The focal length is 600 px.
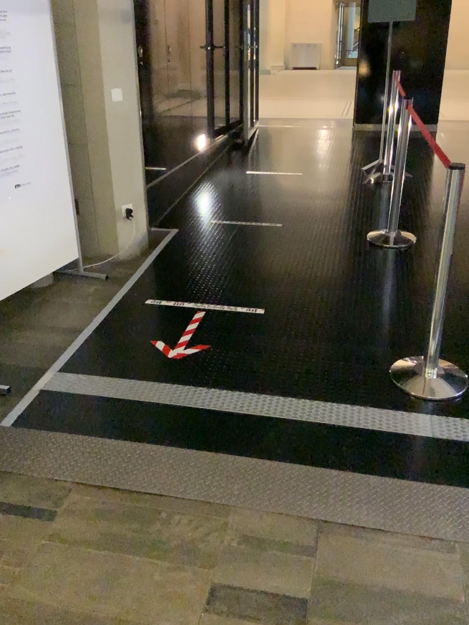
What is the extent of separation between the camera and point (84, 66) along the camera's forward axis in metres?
4.00

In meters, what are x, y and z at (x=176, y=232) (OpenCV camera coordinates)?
(-0.46, -0.64, 4.75)

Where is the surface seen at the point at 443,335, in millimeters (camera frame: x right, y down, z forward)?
(1103, 124, 3156)

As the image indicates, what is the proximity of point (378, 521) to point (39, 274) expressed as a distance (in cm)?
269

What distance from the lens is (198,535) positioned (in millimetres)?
2040

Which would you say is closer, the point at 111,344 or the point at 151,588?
the point at 151,588

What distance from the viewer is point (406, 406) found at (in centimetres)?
264

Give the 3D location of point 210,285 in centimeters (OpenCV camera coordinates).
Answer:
(-16, -17, 385)

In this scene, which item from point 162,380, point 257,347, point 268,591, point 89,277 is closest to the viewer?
point 268,591

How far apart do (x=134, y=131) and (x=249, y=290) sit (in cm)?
153

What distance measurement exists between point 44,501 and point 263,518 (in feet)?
2.60

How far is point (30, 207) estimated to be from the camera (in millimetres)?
3634

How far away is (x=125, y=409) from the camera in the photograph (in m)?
2.68

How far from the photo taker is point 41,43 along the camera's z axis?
3.53 m

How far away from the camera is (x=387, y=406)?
2.64 meters

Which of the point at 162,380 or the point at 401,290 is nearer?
the point at 162,380

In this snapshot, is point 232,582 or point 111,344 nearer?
point 232,582

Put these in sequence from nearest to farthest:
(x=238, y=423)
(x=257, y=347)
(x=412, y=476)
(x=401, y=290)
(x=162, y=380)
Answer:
(x=412, y=476)
(x=238, y=423)
(x=162, y=380)
(x=257, y=347)
(x=401, y=290)

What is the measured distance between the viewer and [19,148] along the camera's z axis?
3445mm

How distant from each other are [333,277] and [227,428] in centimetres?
172

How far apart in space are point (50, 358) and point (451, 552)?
2.11 m

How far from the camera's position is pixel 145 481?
2.27m

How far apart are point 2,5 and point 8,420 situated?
221 centimetres
